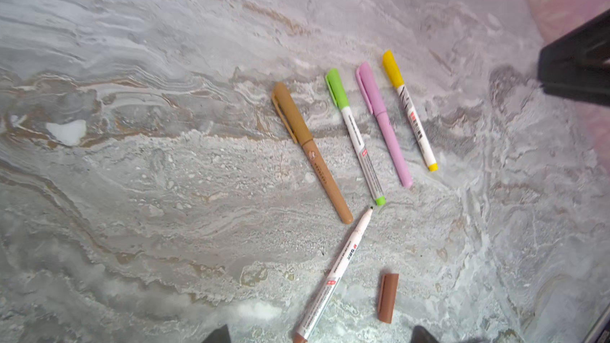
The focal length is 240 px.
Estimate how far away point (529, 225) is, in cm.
33.2
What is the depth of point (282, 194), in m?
0.214
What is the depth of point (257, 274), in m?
0.193
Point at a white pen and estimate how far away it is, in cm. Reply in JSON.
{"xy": [314, 312], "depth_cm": 19.4}
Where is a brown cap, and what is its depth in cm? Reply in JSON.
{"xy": [391, 279], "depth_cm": 22.5}
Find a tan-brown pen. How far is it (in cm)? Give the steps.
Pixel: (283, 101)
Opposite edges: (274, 86), (346, 223)
Apparent size = √((346 - 274)² + (223 - 86)²) = 155 px
Actual size ≈ 13.5 cm
Depth = focal length · actual size / apparent size = 240 · 13.5 / 155 = 20.9 cm
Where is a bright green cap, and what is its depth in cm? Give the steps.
Pixel: (333, 80)
Opposite edges: (329, 71), (343, 107)
Apparent size = √((343 - 329)² + (107 - 71)²) = 39 px
Actual size ≈ 3.9 cm
Depth = focal length · actual size / apparent size = 240 · 3.9 / 39 = 24.0 cm
